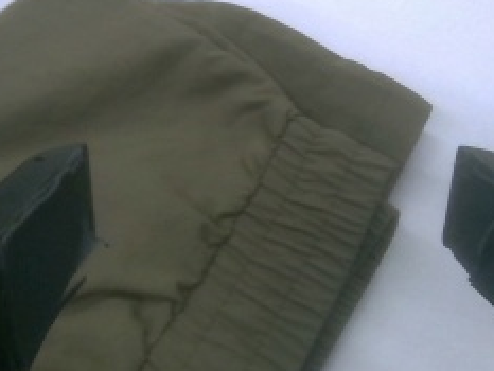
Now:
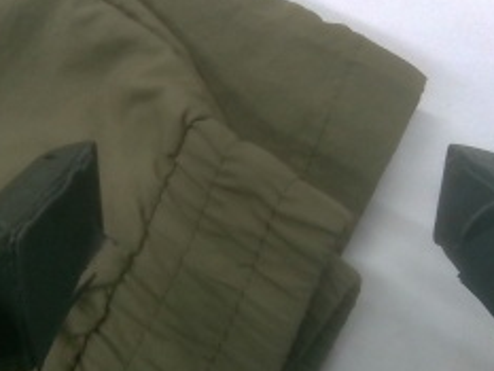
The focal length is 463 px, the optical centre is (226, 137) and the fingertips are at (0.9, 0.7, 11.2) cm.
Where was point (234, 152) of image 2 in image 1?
[322, 132]
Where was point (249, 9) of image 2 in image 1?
[322, 60]
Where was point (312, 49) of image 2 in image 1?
[363, 84]
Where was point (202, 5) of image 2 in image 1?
[291, 56]
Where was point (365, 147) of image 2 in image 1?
[396, 142]
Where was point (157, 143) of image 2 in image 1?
[266, 131]
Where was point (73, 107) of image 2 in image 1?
[191, 118]
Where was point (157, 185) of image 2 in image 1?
[268, 155]
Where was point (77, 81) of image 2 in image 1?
[198, 100]
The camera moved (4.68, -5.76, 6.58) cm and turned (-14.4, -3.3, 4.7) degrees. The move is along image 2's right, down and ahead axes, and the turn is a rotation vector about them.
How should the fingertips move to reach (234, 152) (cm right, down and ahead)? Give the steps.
Match in image 1: (322, 132)
Lens distortion: small
Without the rotation = (322, 132) rotated by (14.4, 3.3, -4.7) degrees = (349, 2)
Parallax in y = 2 - 152 = -150 px
Pixels from centre = 2 - 137 = -135 px
Depth = (focal length × move down - pixels from centre × move ahead) / parallax = (463 × (-5.76) - (-135) × 6.58) / (-150) = (-2666.88 - (-888.3)) / (-150) = -1778.58 / (-150) = 11.9 cm
Right of the camera = (x - centre x) × depth / focal length = (234 - 226) × 11.9 / 463 = 0.2 cm
Down from the camera = (y - centre y) × depth / focal length = (152 - 137) × 11.9 / 463 = 0.4 cm
Offset = (right, down, depth) - fingertips = (0.2, 0.4, 11.9) - (0.9, 0.7, 11.2) = (-0.7, -0.3, 0.7) cm
Would closing now pinch that exact spot? maybe
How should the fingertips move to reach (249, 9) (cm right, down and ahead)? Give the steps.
Match in image 1: (322, 60)
Lens distortion: small
Without the rotation = (322, 60) rotated by (14.4, 3.3, -4.7) degrees = (347, -79)
Parallax in x = 347 - 249 = 98 px
Pixels from centre = 347 - 226 = 121 px
Depth = (focal length × move right - pixels from centre × move ahead) / parallax = (463 × 4.68 - 121 × 6.58) / 98 = (2166.84 - 796.18) / 98 = 1370.66 / 98 = 14.0 cm
Right of the camera = (x - centre x) × depth / focal length = (249 - 226) × 14.0 / 463 = 0.7 cm
Down from the camera = (y - centre y) × depth / focal length = (9 - 137) × 14.0 / 463 = -3.9 cm
Offset = (right, down, depth) - fingertips = (0.7, -3.9, 14.0) - (0.9, 0.7, 11.2) = (-0.2, -4.6, 2.8) cm
Would closing now pinch that exact spot? no
